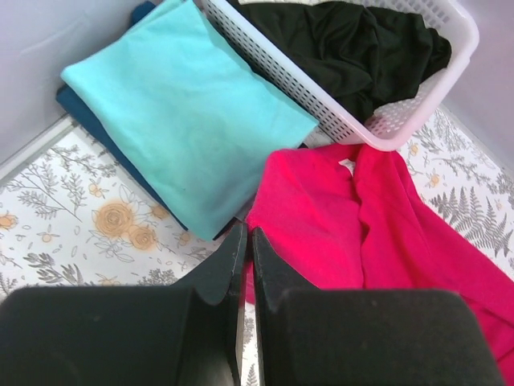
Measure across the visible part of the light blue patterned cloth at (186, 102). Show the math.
Real size ≈ 19.5 cm
Opposite edges: (130, 162), (235, 52)
Size in the image = √((235 − 130)² + (162 − 52)²) = 152 px
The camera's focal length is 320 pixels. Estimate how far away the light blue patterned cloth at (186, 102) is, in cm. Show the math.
Depth = focal length × real size / size in the image = 320 × 19.5 / 152 = 41.1 cm
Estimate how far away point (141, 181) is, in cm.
37.3
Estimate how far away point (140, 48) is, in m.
0.375
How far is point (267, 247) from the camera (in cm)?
11.3
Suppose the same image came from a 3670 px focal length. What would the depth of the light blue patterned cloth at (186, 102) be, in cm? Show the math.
Depth = focal length × real size / size in the image = 3670 × 19.5 / 152 = 470.8 cm
